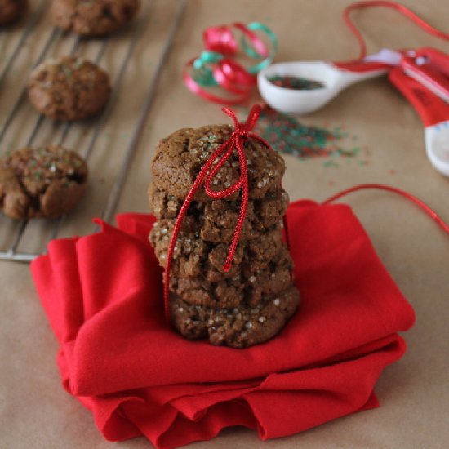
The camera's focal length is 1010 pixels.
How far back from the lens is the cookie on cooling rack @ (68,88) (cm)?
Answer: ~61.9 centimetres
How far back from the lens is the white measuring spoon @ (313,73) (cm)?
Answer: ~64.9 centimetres
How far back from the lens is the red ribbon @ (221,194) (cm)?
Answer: ~43.1 centimetres
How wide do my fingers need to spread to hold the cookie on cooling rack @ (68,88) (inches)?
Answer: ~2.0 inches
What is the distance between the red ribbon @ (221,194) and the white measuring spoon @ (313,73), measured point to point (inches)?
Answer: ~9.5 inches
